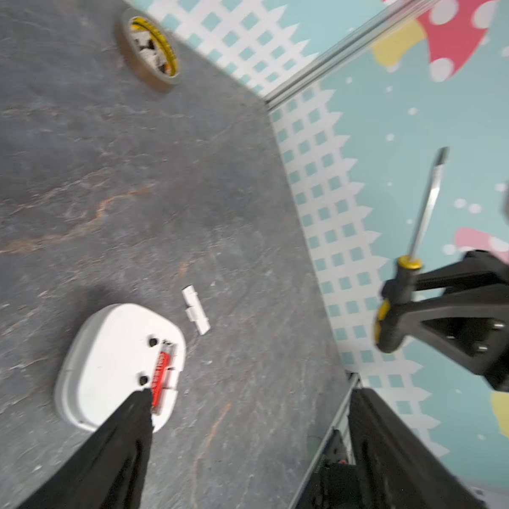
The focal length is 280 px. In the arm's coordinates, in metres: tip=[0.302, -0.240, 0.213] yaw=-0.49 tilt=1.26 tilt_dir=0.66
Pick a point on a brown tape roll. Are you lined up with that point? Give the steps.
Brown tape roll: pixel (148, 51)
Going straight down, the gripper lands at: (23, 429)
Gap right in the image ≈ -0.020 m (measured parallel to the ground, though from here the point appears right of the landing spot)
Gap up in the image ≈ 0.414 m
Image right, in the arm's axes = (cos(yaw), sin(yaw)) = (cos(-0.49), sin(-0.49)) = (0.882, -0.471)
Image up, in the arm's axes = (-sin(yaw), cos(yaw)) = (0.471, 0.882)
Move = gap right × image right + gap up × image up = -0.020 × (0.882, -0.471) + 0.414 × (0.471, 0.882) = (0.177, 0.375) m
Target = tip + move = (0.302, -0.240) + (0.177, 0.375) = (0.479, 0.135) m
Distance to move = √(0.177² + 0.375²) = 0.415 m
Lined up (within 0.02 m)? 0.415 ≥ 0.02, so no
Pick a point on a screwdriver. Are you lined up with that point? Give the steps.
Screwdriver: pixel (397, 290)
Going straight down, the gripper lands at: (23, 429)
Gap right in the image ≈ 0.133 m
Gap up in the image ≈ 0.080 m
Image right, in the arm's axes = (cos(yaw), sin(yaw)) = (cos(-0.49), sin(-0.49)) = (0.882, -0.471)
Image up, in the arm's axes = (-sin(yaw), cos(yaw)) = (0.471, 0.882)
Move = gap right × image right + gap up × image up = 0.133 × (0.882, -0.471) + 0.080 × (0.471, 0.882) = (0.155, 0.008) m
Target = tip + move = (0.302, -0.240) + (0.155, 0.008) = (0.457, -0.232) m
Distance to move = √(0.155² + 0.008²) = 0.155 m
Lined up (within 0.02 m)? 0.155 ≥ 0.02, so no
